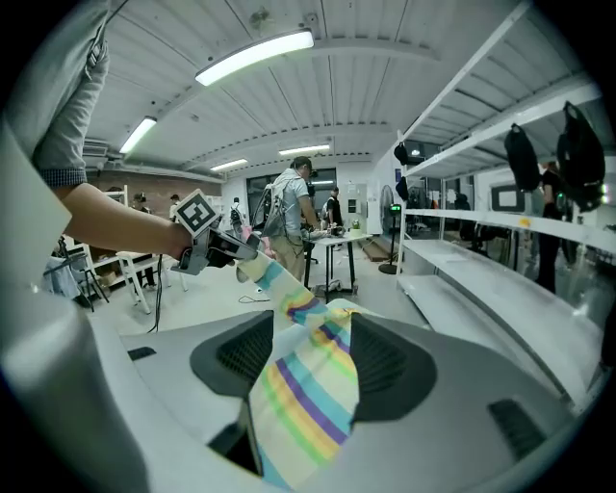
**From this vantage point, how far off is point x=425, y=165?**
3.1 feet

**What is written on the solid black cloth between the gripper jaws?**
The cloth isn't black; it has multicoloured stripes.

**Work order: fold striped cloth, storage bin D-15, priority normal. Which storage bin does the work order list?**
Bin D-15.

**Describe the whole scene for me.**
This is a wide fisheye view of a bright indoor workspace with strip lights on the ceiling and several people standing around. Open shelving runs along the right side, and a person with a backpack stands by a table in the middle. In the foreground, an arm reaches in from the left towards a cloth held near dark gripper jaws.

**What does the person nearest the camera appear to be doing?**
They seem to be handling a piece of fabric using a device worn or held at the hand.

**Depth to the spot near x=278, y=284, please.**
1.2 feet

